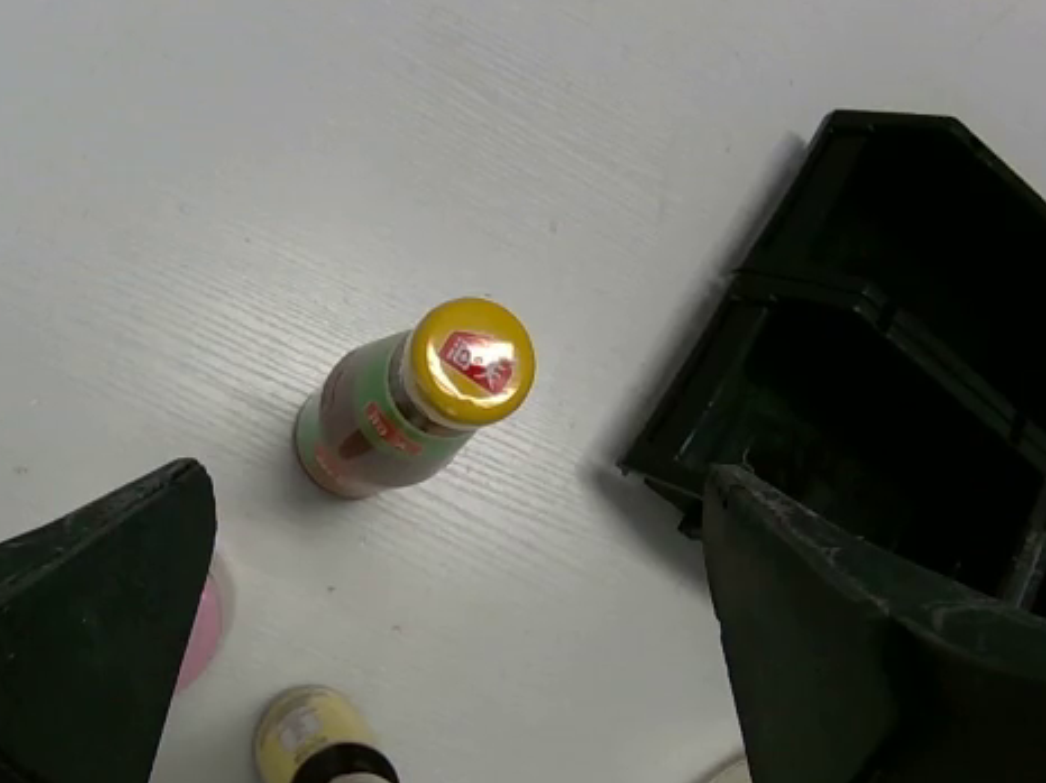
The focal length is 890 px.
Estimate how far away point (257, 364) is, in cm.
39.1
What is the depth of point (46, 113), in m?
0.381
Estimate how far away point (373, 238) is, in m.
0.418
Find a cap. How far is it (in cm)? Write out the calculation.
Pixel: (470, 351)
Edge pixels: (407, 363), (533, 363)
Apparent span = 533 − 407 = 126 px
True span ≈ 3.2 cm
Depth = focal length × true span ÷ apparent span = 890 × 3.2 ÷ 126 = 22.6 cm
